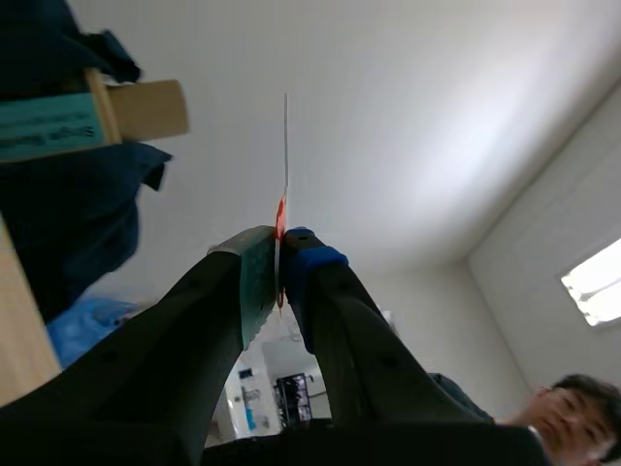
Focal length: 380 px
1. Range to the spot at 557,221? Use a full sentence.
The spot at 557,221 sits 172.8 cm from the camera.
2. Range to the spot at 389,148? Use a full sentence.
The spot at 389,148 sits 137.6 cm from the camera.
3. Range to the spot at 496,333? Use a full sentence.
The spot at 496,333 sits 245.6 cm from the camera.
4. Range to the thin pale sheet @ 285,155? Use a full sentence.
The thin pale sheet @ 285,155 sits 128.0 cm from the camera.
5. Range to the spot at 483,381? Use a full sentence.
The spot at 483,381 sits 234.1 cm from the camera.
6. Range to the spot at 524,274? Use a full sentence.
The spot at 524,274 sits 205.1 cm from the camera.
